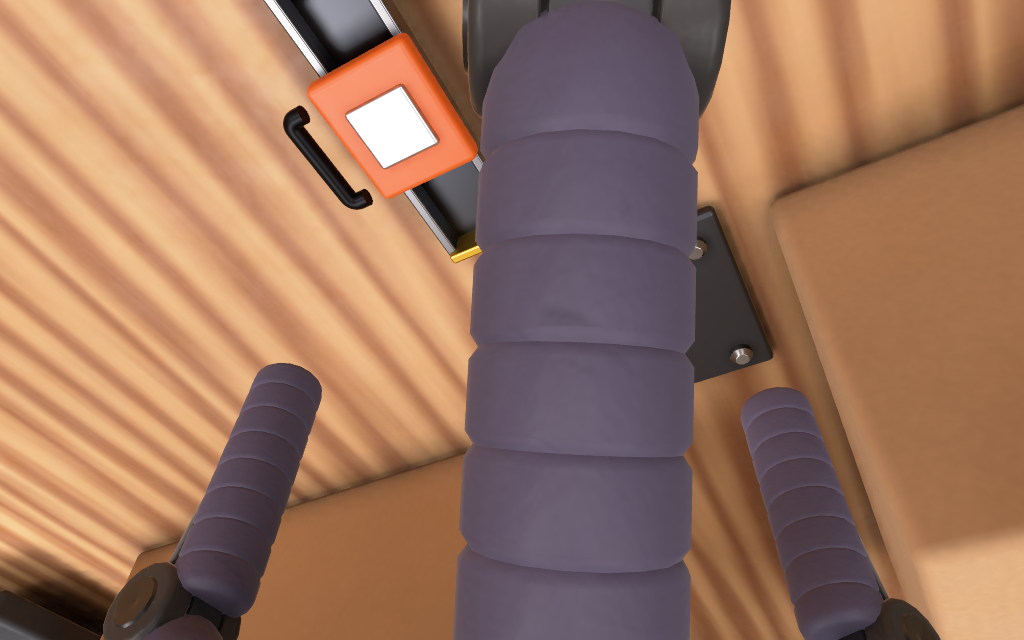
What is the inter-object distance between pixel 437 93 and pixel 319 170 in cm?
9.4

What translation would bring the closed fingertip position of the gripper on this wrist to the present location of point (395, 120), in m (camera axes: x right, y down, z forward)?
(-0.078, -0.118, 0.319)

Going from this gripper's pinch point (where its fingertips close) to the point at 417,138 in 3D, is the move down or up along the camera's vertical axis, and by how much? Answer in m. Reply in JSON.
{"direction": "up", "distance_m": 0.109}

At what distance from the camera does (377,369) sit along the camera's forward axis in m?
0.684

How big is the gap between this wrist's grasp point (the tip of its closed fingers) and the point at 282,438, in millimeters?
56

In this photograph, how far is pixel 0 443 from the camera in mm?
780

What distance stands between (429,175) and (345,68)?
0.085 meters

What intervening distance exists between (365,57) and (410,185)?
0.089m

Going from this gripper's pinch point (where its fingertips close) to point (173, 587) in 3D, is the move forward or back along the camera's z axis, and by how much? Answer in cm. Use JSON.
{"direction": "back", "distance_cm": 2.1}

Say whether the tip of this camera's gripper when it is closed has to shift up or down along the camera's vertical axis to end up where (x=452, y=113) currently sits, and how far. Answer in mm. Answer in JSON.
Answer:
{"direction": "up", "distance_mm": 124}

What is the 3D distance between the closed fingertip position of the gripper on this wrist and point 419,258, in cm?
47.1

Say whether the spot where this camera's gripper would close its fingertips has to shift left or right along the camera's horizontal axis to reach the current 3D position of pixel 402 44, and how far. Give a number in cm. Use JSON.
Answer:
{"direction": "left", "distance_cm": 6.9}

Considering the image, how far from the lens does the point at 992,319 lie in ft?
1.267

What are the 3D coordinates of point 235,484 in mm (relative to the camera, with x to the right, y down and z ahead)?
(-48, 28, 124)

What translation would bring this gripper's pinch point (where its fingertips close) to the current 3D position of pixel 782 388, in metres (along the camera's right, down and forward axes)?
(0.049, 0.020, 0.013)

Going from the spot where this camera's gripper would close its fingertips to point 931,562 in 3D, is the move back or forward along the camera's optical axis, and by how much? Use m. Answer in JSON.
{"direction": "forward", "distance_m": 0.194}

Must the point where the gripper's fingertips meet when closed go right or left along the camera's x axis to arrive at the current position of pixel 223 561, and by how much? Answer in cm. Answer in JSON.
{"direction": "left", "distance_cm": 5.1}

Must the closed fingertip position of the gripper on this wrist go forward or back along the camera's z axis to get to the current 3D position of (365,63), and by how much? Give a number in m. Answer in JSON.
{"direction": "forward", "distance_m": 0.299}

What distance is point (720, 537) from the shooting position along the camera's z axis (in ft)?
2.840

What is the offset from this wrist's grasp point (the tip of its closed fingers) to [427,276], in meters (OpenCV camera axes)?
(-0.076, -0.030, 0.474)
